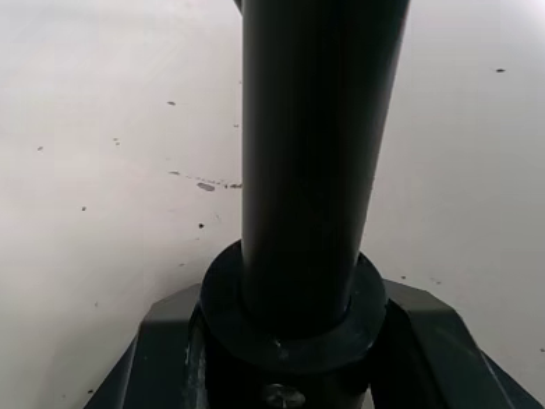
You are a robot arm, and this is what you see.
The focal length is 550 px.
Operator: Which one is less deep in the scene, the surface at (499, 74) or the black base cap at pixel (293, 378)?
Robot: black base cap at pixel (293, 378)
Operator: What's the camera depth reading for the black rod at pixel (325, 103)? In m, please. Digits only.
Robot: 0.057
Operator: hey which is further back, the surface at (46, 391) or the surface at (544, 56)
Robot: surface at (544, 56)
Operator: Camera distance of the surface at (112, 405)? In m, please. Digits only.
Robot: 0.063
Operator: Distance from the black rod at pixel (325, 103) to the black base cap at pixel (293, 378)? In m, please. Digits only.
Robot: 0.035
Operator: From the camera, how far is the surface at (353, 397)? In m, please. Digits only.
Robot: 0.079
